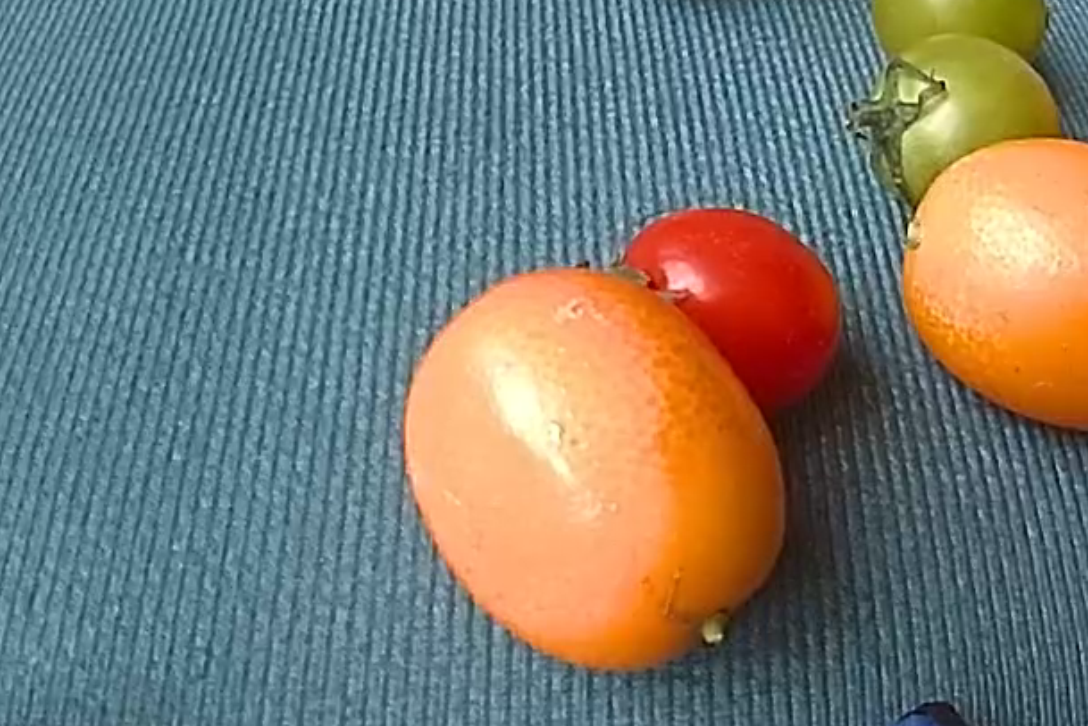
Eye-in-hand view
Question: What 3D move in camera directions (left/right, up/down, forward/back) takes the oval orange fruit at pixel (586, 458) to the position of the small red tomato at pixel (745, 281)?
Answer: 2.2 centimeters to the right / 1.9 centimeters up / 2.2 centimeters forward

Question: Looking at the gripper camera image, is the oval orange fruit at pixel (586, 458) narrower than 5 centimeters? Yes or no?
Answer: yes

